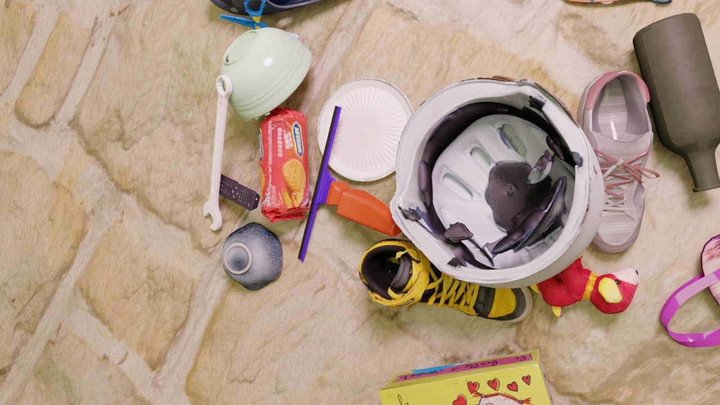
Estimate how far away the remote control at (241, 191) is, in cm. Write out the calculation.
Edges: (220, 183), (258, 203)
Physical span across the line of sight ≈ 6.9 cm
Span in pixels = √((258 − 220)² + (203 − 183)²) = 43 px
Focal length ≈ 520 px
Distance from the camera = focal length × physical span / span in pixels = 520 × 6.9 / 43 = 83.4 cm
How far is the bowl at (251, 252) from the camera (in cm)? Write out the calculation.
Edges: (251, 222), (251, 290)
Physical span across the line of sight ≈ 10.9 cm
Span in pixels = 290 − 222 = 68 px
Distance from the camera = focal length × physical span / span in pixels = 520 × 10.9 / 68 = 83.4 cm
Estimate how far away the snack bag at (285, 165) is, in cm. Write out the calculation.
Edges: (282, 108), (285, 220)
Physical span across the line of sight ≈ 17.3 cm
Span in pixels = √((285 − 282)² + (220 − 108)²) = 112 px
Distance from the camera = focal length × physical span / span in pixels = 520 × 17.3 / 112 = 80.3 cm
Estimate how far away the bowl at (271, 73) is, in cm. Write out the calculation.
Edges: (297, 36), (230, 103)
Physical span across the line of sight ≈ 14.1 cm
Span in pixels = √((297 − 230)² + (103 − 36)²) = 95 px
Distance from the camera = focal length × physical span / span in pixels = 520 × 14.1 / 95 = 77.2 cm
